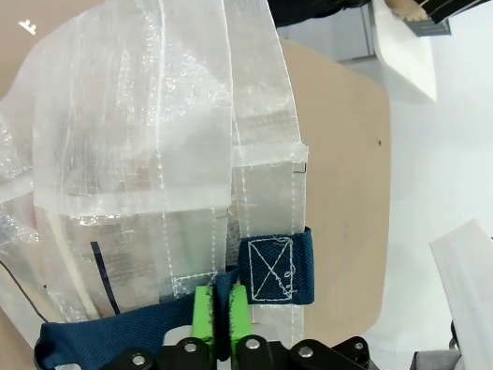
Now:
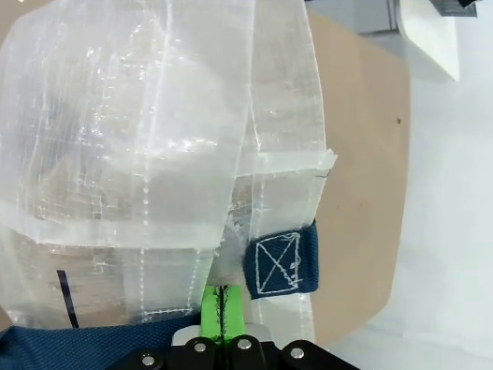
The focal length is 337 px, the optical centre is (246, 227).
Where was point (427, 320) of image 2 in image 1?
[420, 335]
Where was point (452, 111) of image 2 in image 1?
[431, 129]
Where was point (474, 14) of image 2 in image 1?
[448, 32]
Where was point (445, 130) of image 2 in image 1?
[426, 149]
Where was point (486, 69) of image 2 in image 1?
[463, 86]
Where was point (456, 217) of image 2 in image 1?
[442, 232]
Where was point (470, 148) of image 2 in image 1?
[451, 164]
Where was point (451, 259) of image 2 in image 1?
[439, 273]
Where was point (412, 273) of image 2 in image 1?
[402, 290]
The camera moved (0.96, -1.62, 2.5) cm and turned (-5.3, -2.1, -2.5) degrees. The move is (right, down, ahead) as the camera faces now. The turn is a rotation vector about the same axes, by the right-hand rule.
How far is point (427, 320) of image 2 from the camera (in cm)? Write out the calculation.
In image 1: (420, 335)
Lens distortion: too large to triangulate
Depth ≈ 120.3 cm
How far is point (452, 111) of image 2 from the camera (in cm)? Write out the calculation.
In image 1: (431, 129)
Lens distortion: too large to triangulate
Depth ≈ 105.2 cm
